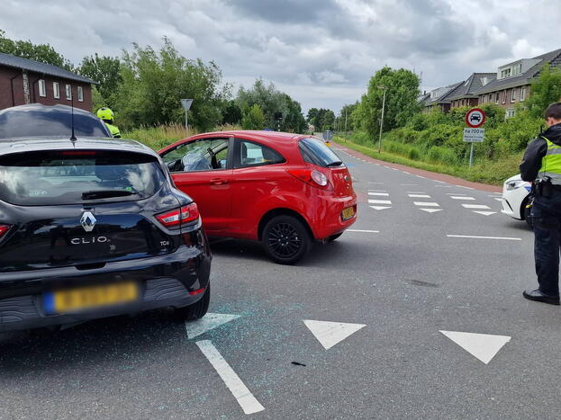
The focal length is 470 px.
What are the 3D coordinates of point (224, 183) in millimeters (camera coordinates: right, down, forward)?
(-721, -337, 6090)

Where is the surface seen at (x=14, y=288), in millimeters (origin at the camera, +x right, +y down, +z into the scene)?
(-1668, 492, 2963)

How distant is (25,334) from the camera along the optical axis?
3789 millimetres

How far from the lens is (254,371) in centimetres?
321

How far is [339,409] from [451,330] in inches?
63.8

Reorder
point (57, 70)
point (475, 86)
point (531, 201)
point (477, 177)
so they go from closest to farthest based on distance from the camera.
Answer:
point (531, 201) → point (477, 177) → point (57, 70) → point (475, 86)

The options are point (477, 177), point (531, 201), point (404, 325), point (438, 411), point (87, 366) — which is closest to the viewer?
point (438, 411)

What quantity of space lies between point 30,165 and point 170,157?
3554 millimetres

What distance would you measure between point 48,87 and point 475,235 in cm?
4591

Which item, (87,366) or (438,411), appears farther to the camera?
(87,366)

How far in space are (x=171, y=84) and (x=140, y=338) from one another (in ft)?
104

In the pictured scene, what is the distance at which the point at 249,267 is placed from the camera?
5828mm

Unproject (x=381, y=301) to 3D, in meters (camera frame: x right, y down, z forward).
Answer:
(1.00, 0.91, 4.66)

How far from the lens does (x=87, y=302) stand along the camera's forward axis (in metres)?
3.13

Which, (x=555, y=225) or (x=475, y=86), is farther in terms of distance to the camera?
(x=475, y=86)

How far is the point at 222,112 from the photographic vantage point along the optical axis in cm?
3953

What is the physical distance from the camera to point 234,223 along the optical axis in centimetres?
612

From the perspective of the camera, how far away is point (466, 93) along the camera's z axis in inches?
2817

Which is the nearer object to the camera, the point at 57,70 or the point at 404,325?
the point at 404,325

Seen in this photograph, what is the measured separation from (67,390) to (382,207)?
934 cm

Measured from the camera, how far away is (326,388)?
3.01 meters

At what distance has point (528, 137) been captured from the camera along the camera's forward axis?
2442cm

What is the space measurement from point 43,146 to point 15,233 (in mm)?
761
